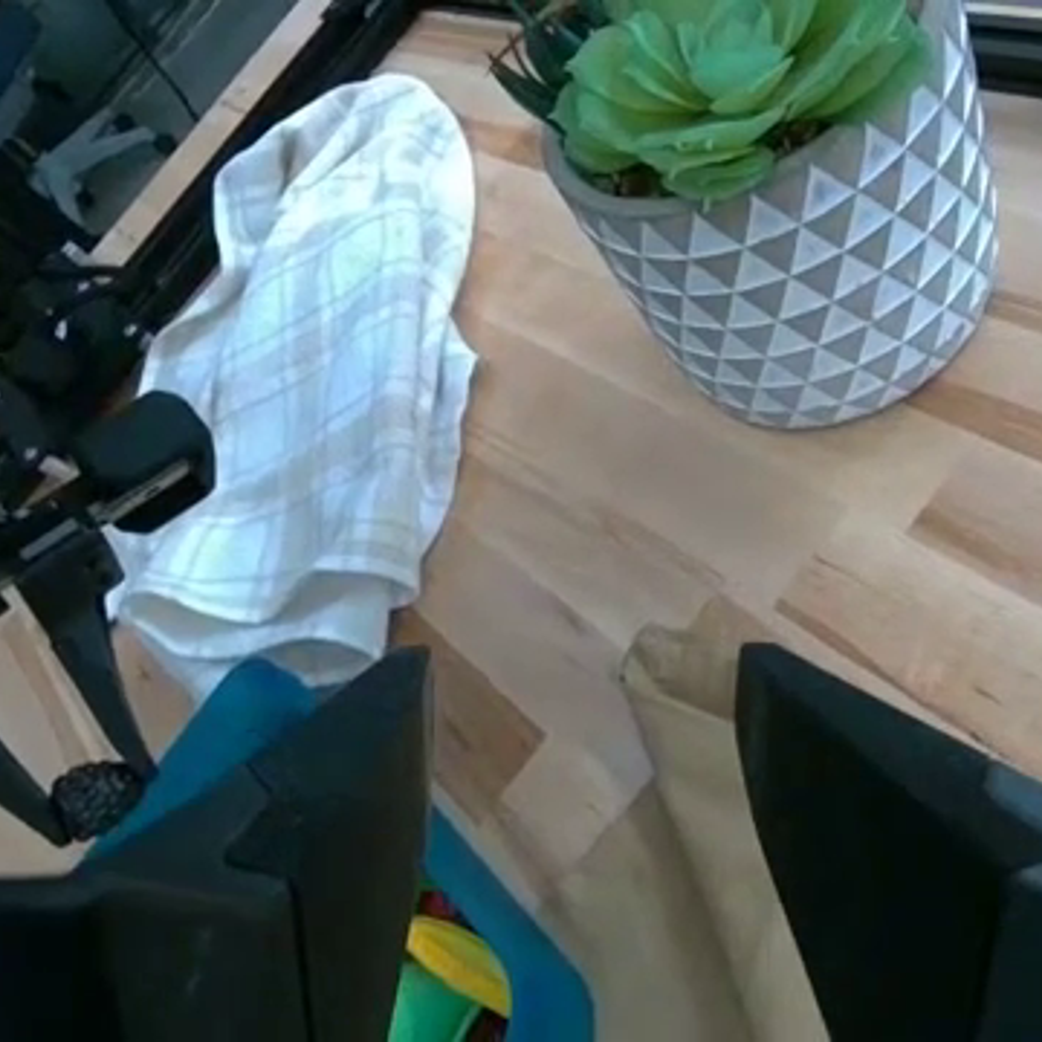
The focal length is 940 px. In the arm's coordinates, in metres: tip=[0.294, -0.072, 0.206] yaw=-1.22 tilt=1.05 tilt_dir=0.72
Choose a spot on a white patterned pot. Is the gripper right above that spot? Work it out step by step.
White patterned pot: at (808, 287)
Going straight down, the gripper lands at: (953, 946)
Offset right in the image ≈ 0.016 m (measured parallel to the ground, though from here the point appears left of the landing spot)
Offset up in the image ≈ 0.172 m
Image right, in the arm's axes = (cos(yaw), sin(yaw)) = (cos(-1.22), sin(-1.22)) = (0.344, -0.939)
Image up, in the arm's axes = (-sin(yaw), cos(yaw)) = (0.939, 0.344)
Move = offset right × image right + offset up × image up = 0.016 × (0.344, -0.939) + 0.172 × (0.939, 0.344) = (0.167, 0.044) m
Goal = tip + move = (0.294, -0.072) + (0.167, 0.044) = (0.461, -0.028) m
Distance to move = √(0.167² + 0.044²) = 0.173 m
Lined up (within 0.02 m)? 0.173 ≥ 0.02, so no
